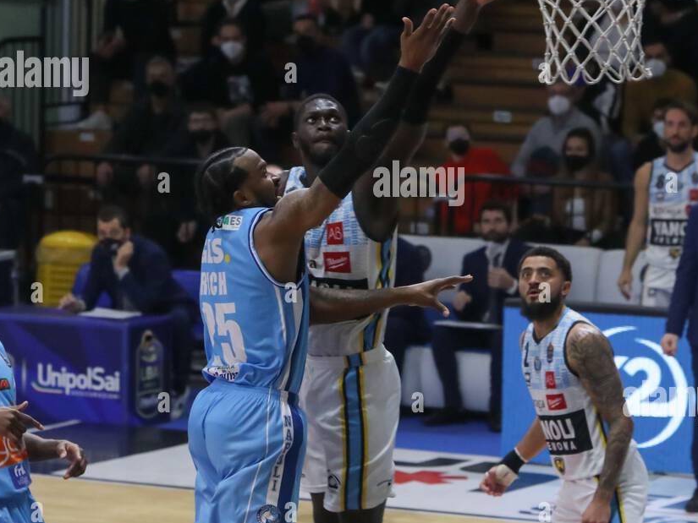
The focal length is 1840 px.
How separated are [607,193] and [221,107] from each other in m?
3.97

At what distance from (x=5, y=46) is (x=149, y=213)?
19.9ft

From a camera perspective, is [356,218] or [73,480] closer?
[356,218]

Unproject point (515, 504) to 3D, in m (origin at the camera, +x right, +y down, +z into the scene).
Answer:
(0.95, 1.40, 10.52)

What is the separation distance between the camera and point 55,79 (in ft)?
55.0

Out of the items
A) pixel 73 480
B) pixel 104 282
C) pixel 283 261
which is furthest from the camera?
pixel 104 282

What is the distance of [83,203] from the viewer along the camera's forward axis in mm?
16407

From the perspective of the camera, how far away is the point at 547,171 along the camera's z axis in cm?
1398

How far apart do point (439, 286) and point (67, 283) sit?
8.44 m

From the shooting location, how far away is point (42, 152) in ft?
55.9

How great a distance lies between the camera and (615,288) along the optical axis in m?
12.7

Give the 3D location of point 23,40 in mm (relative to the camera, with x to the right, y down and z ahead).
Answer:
(-3279, -2225, 18595)

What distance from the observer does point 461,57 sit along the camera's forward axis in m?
17.2

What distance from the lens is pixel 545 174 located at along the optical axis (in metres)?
14.0

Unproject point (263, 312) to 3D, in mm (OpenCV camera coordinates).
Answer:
(-289, 172, 6251)

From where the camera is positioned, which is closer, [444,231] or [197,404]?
[197,404]

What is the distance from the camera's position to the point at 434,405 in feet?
42.4

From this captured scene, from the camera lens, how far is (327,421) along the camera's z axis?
7.27 metres

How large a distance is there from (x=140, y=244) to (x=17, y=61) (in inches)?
250

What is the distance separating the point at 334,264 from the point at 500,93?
378 inches

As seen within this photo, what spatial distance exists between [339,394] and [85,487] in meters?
4.07

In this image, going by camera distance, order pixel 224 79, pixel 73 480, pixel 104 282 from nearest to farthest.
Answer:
pixel 73 480, pixel 104 282, pixel 224 79
